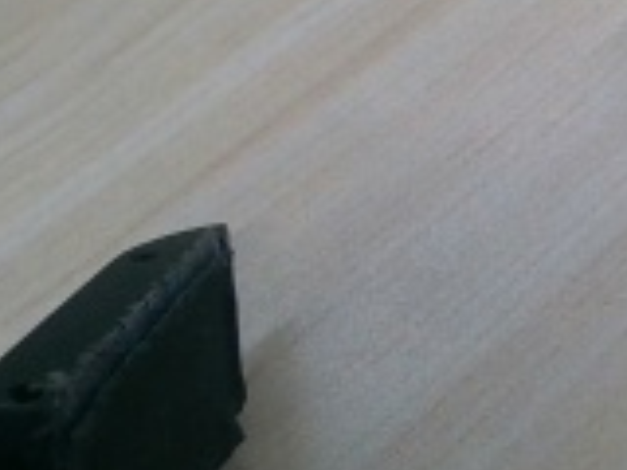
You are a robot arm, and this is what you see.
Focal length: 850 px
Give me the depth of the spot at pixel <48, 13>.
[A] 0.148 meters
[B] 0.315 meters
A
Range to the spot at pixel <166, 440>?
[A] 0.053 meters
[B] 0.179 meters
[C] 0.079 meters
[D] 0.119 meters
C
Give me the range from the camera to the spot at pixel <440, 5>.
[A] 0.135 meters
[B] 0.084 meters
A
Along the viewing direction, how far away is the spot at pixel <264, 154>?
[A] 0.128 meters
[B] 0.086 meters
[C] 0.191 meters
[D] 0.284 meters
A
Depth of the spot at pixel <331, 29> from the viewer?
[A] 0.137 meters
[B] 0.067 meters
A
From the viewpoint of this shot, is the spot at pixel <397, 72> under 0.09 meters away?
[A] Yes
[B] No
B
